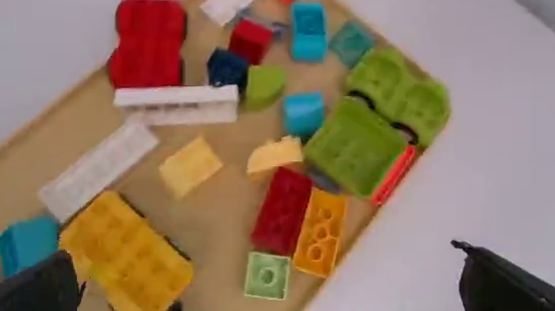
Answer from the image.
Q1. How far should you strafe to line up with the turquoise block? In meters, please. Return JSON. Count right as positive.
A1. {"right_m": -0.174}

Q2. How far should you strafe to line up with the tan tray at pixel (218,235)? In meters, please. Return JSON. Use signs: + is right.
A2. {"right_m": -0.041}

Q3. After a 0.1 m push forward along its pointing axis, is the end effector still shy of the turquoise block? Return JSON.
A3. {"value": true}

